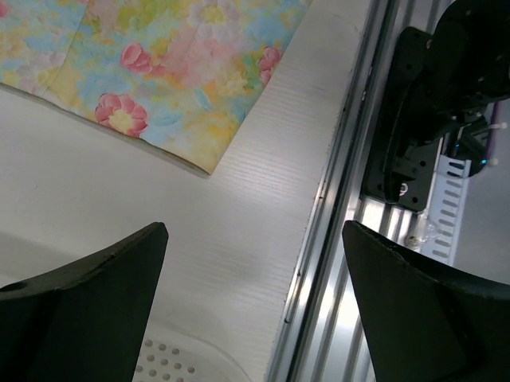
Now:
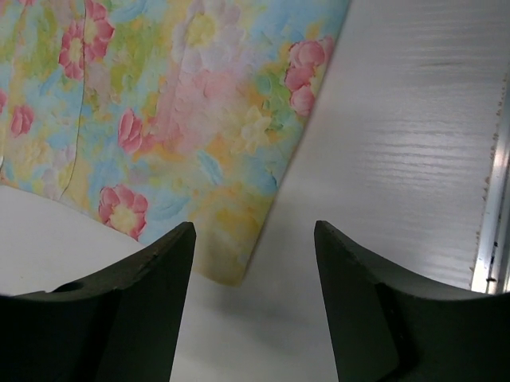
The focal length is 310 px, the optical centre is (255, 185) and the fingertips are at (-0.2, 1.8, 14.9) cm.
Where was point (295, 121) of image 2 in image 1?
[260, 86]
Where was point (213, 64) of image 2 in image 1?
[219, 38]
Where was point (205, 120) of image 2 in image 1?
[208, 69]
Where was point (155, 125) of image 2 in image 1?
[166, 61]
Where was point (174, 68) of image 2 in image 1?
[189, 29]
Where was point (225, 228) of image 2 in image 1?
[212, 136]
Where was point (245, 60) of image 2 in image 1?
[240, 44]
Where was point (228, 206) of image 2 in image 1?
[217, 124]
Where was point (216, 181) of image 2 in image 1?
[206, 108]
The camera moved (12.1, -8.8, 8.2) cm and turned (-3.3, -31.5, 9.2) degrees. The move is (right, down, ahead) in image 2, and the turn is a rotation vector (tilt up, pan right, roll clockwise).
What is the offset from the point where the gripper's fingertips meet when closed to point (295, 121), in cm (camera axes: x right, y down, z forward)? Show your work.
Match in image 1: (260, 86)
Lens distortion: small
Corrected for the turn = (260, 86) rotated by (3.3, 31.5, -9.2) degrees = (431, 32)
Parallax in x = 431 - 295 = 136 px
Pixels from centre = 431 - 255 = 176 px
Depth = (focal length × move right - pixels from centre × move ahead) / parallax = (310 × 12.1 - 176 × 8.2) / 136 = (3751 - 1443.2) / 136 = 2307.8 / 136 = 17.0 cm
Right of the camera = (x - centre x) × depth / focal length = (295 - 255) × 17.0 / 310 = 2.2 cm
Down from the camera = (y - centre y) × depth / focal length = (121 - 185) × 17.0 / 310 = -3.5 cm
Offset = (right, down, depth) - fingertips = (2.2, -3.5, 17.0) - (-0.2, 1.8, 14.9) = (2.4, -5.3, 2.1) cm
Would the fingertips close on that exact spot? no
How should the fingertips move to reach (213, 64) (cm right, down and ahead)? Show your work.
Match in image 1: (219, 38)
Lens distortion: small
Corrected for the turn = (219, 38) rotated by (3.3, 31.5, -9.2) degrees = (371, -3)
Parallax in x = 371 - 213 = 158 px
Pixels from centre = 371 - 255 = 116 px
Depth = (focal length × move right - pixels from centre × move ahead) / parallax = (310 × 12.1 - 116 × 8.2) / 158 = (3751 - 951.2) / 158 = 2799.8 / 158 = 17.7 cm
Right of the camera = (x - centre x) × depth / focal length = (213 - 255) × 17.7 / 310 = -2.4 cm
Down from the camera = (y - centre y) × depth / focal length = (64 - 185) × 17.7 / 310 = -6.9 cm
Offset = (right, down, depth) - fingertips = (-2.4, -6.9, 17.7) - (-0.2, 1.8, 14.9) = (-2.2, -8.7, 2.8) cm
Would the fingertips close on that exact spot? no
